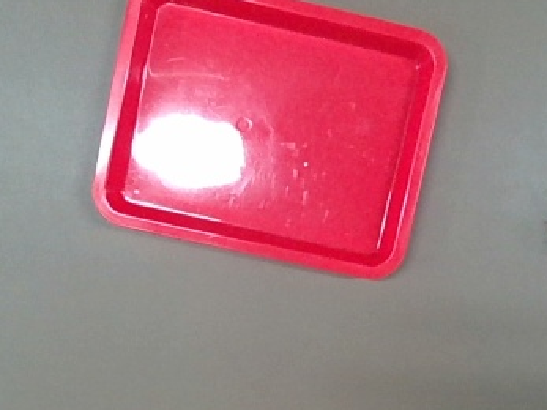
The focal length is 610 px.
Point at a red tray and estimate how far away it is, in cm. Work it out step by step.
Position in the image: (271, 117)
Edges: (112, 90), (424, 159)
Size in the image = √((424 − 112)² + (159 − 90)²) = 320 px
Real size ≈ 32.9 cm
Distance = focal length × real size / size in the image = 610 × 32.9 / 320 = 62.7 cm
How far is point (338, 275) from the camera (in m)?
0.680
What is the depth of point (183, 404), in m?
0.683
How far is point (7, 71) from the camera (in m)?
0.638
